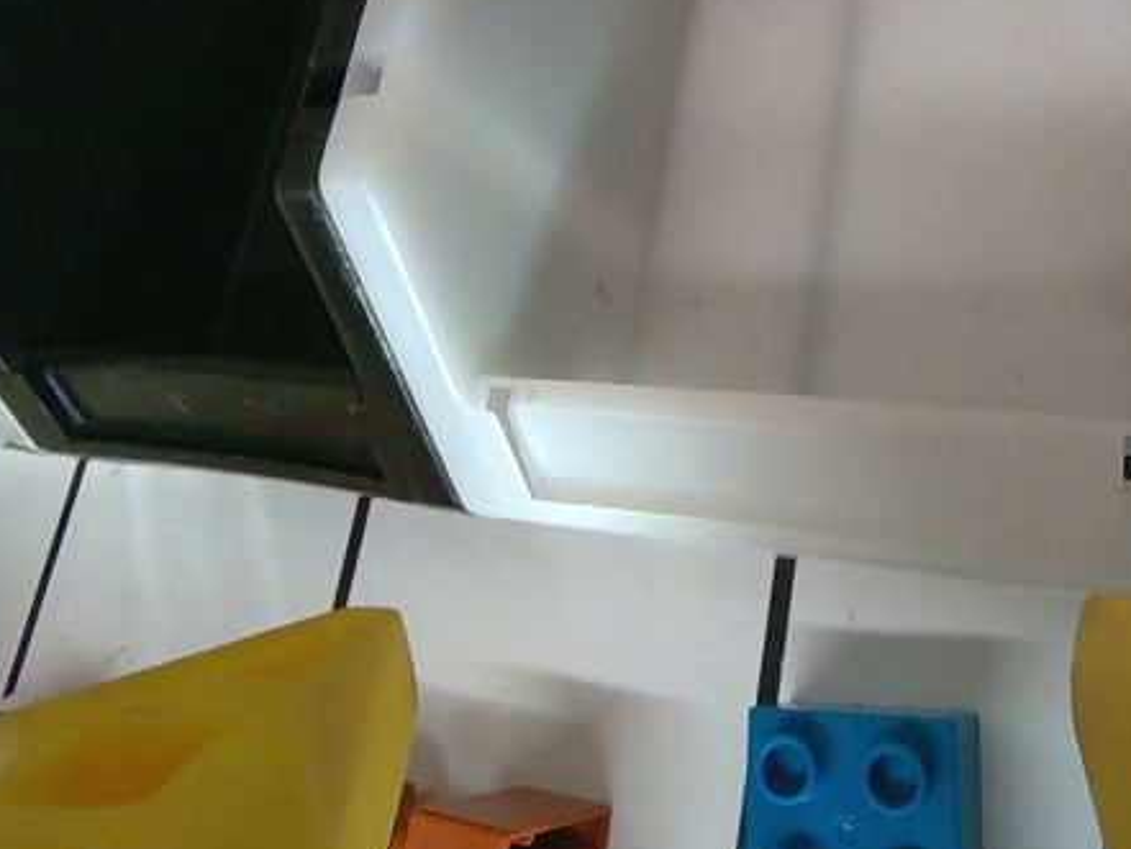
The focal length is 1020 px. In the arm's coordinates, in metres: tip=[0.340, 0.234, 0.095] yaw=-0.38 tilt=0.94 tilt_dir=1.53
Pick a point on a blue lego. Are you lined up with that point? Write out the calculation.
Blue lego: pixel (865, 798)
Spot straight below the gripper: (947, 678)
Error right in the image ≈ -0.009 m
Error up in the image ≈ -0.016 m
Image right, in the arm's axes = (cos(yaw), sin(yaw)) = (cos(-0.38), sin(-0.38)) = (0.929, -0.371)
Image up, in the arm's axes = (-sin(yaw), cos(yaw)) = (0.371, 0.929)
Move = error right × image right + error up × image up = -0.009 × (0.929, -0.371) + (-0.016) × (0.371, 0.929) = (-0.014, -0.012) m
Goal = tip + move = (0.340, 0.234) + (-0.014, -0.012) = (0.326, 0.222) m
Distance to move = √((-0.014)² + (-0.012)²) = 0.018 m
Lined up (within 0.02 m)? 0.018 < 0.02, so yes
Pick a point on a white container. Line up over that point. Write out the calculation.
White container: pixel (780, 214)
Spot straight below the gripper: (947, 678)
Error right in the image ≈ -0.022 m
Error up in the image ≈ 0.085 m
Image right, in the arm's axes = (cos(yaw), sin(yaw)) = (cos(-0.38), sin(-0.38)) = (0.929, -0.371)
Image up, in the arm's axes = (-sin(yaw), cos(yaw)) = (0.371, 0.929)
Move = error right × image right + error up × image up = -0.022 × (0.929, -0.371) + 0.085 × (0.371, 0.929) = (0.011, 0.087) m
Goal = tip + move = (0.340, 0.234) + (0.011, 0.087) = (0.351, 0.321) m
Distance to move = √(0.011² + 0.087²) = 0.088 m
Lined up to begin with (within 0.02 m)? 0.088 ≥ 0.02, so no
